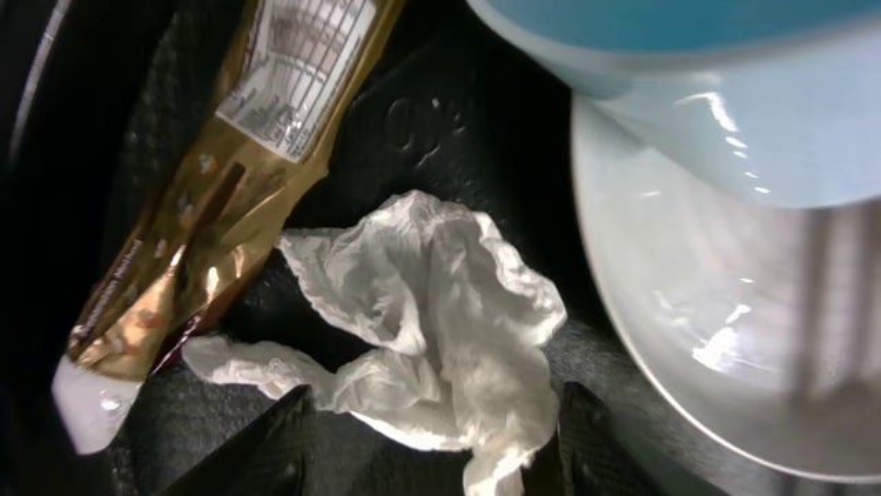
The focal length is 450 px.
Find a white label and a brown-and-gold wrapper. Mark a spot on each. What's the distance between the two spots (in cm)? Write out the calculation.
White label: pixel (277, 108), depth ≈ 7.6 cm
Brown-and-gold wrapper: pixel (197, 247), depth ≈ 8.1 cm
Offset in the image plane ≈ 2.9 cm
Depth offset = 8.1 - 7.6 = 0.5 cm
Total distance = √(offset in the image plane² + depth offset²) = √(2.9² + 0.5²) = 2.9 cm
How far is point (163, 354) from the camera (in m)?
0.093
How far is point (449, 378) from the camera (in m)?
0.102
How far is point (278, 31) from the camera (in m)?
0.078
